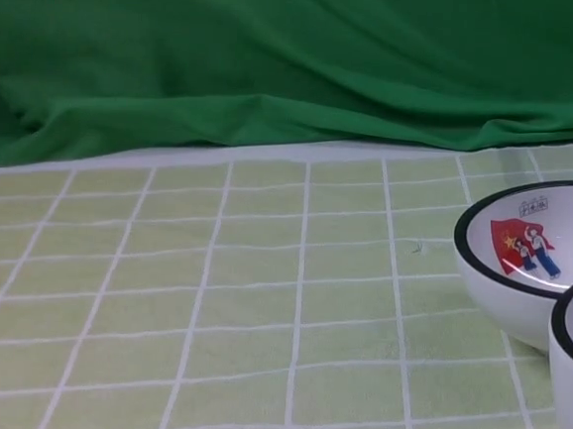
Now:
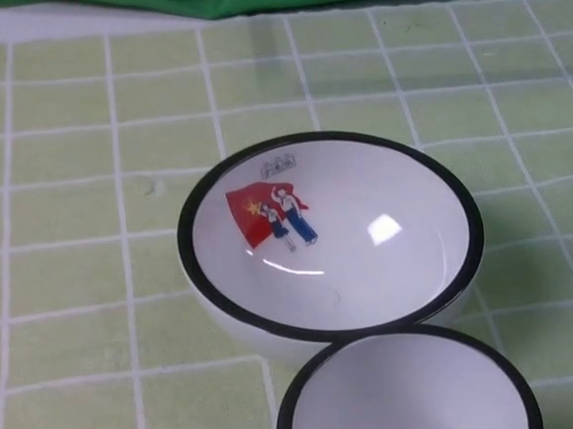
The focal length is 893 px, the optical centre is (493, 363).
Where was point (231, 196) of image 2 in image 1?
[494, 224]
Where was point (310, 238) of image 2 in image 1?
[555, 273]
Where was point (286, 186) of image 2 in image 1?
[538, 227]
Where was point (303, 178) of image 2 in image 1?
[553, 220]
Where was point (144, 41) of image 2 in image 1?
[414, 162]
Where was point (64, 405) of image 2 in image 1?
[343, 380]
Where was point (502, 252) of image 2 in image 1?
out of view
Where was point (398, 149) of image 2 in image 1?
out of view
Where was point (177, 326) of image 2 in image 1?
[438, 335]
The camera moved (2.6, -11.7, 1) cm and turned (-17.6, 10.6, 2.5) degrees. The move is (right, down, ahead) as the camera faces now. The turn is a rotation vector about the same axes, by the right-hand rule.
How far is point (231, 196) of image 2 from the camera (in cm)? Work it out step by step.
Match in image 1: (494, 224)
Lens distortion: small
With the camera's turn undone = (494, 224) rotated by (17.6, -10.6, -2.5) degrees = (303, -84)
Disparity in y = -84 - 196 = -280 px
Pixels from centre = -84 - 363 = -447 px
Depth = (focal length * move down - pixels from centre * move ahead) / disparity = (893 * (-11.7) - (-447) * 1) / (-280) = (-10448.1 - (-447)) / (-280) = -10001.1 / (-280) = 35.7 cm
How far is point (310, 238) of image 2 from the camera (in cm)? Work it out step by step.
Match in image 1: (555, 273)
Lens distortion: small
With the camera's turn undone = (555, 273) rotated by (17.6, -10.6, -2.5) degrees = (375, -24)
Disparity in y = -24 - 238 = -262 px
Pixels from centre = -24 - 363 = -387 px
Depth = (focal length * move down - pixels from centre * move ahead) / disparity = (893 * (-11.7) - (-387) * 1) / (-262) = (-10448.1 - (-387)) / (-262) = -10061.1 / (-262) = 38.4 cm
